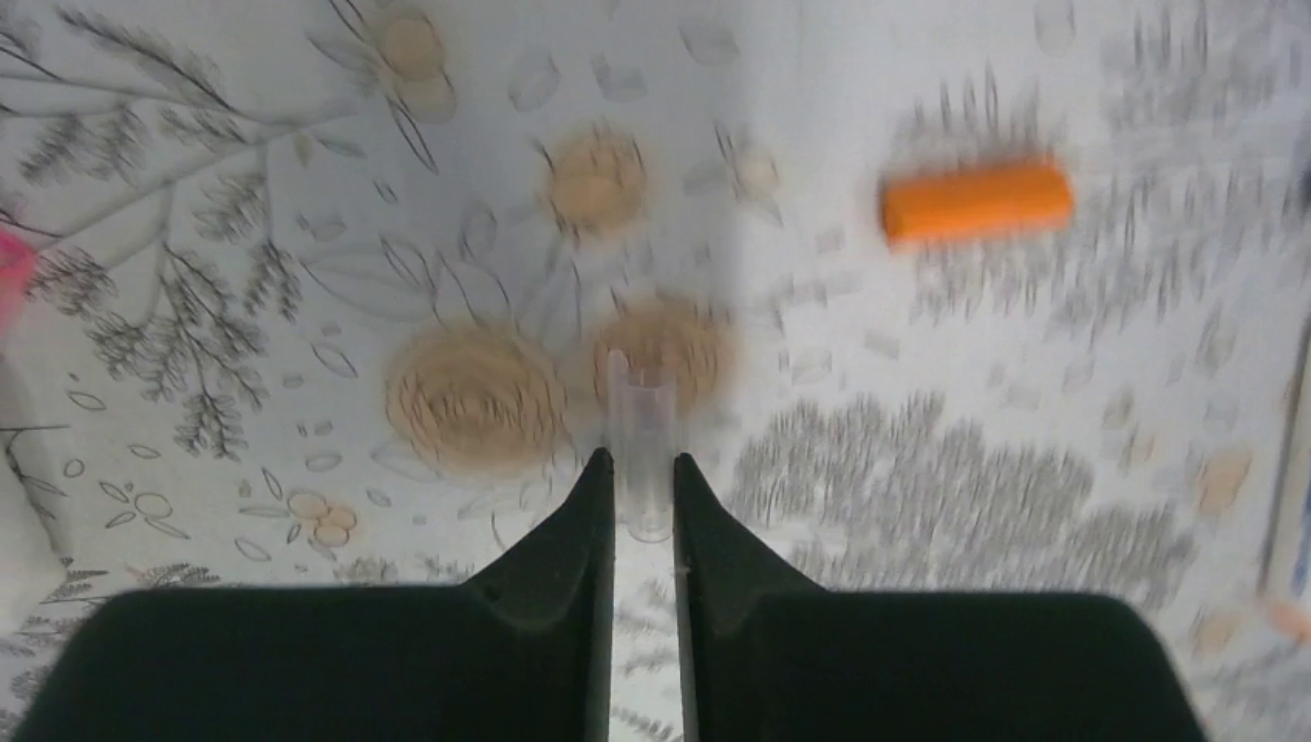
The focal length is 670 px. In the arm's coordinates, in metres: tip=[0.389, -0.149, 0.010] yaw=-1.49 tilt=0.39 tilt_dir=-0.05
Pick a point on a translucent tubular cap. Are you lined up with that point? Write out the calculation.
Translucent tubular cap: pixel (643, 387)
Going straight down, the gripper lands at: (648, 454)
Offset right in the picture ≈ -0.001 m
Offset up in the picture ≈ 0.017 m
Picture right, in the arm's axes = (cos(yaw), sin(yaw)) = (cos(-1.49), sin(-1.49)) = (0.081, -0.997)
Picture up, in the arm's axes = (-sin(yaw), cos(yaw)) = (0.997, 0.081)
Move = offset right × picture right + offset up × picture up = -0.001 × (0.081, -0.997) + 0.017 × (0.997, 0.081) = (0.017, 0.002) m
Goal = tip + move = (0.389, -0.149) + (0.017, 0.002) = (0.406, -0.147) m
Length of the move = √(0.017² + 0.002²) = 0.017 m
Lined up (within 0.02 m)? 0.017 < 0.02, so yes
